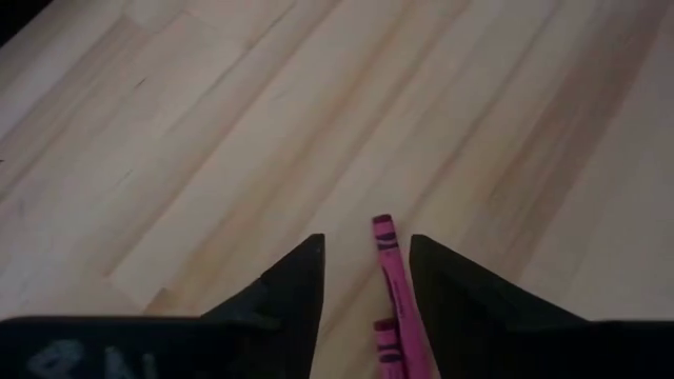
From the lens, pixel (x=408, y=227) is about 14.8 centimetres away.
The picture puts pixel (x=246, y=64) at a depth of 17.2 centimetres.
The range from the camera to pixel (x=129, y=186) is 15.8 centimetres.
